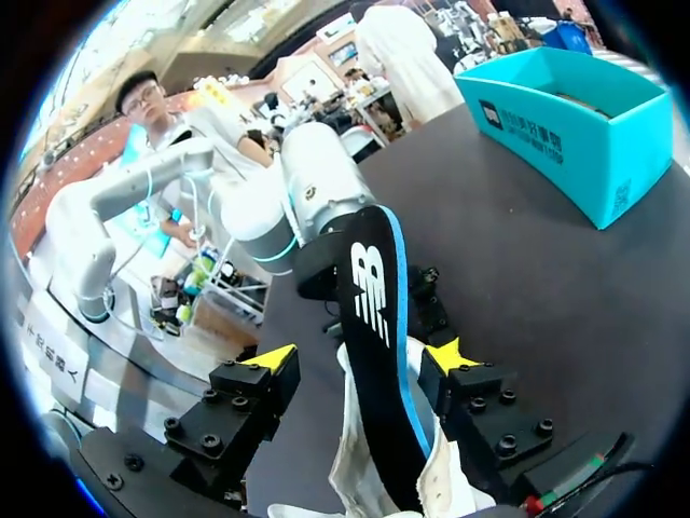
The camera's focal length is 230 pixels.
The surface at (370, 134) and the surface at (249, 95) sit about 5.647 m from each other.
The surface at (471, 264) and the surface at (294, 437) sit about 0.355 m from each other.
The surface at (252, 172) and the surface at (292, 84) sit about 5.892 m from each other.
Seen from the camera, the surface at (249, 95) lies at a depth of 4.155 m.
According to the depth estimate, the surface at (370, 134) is 1.084 m from the camera.
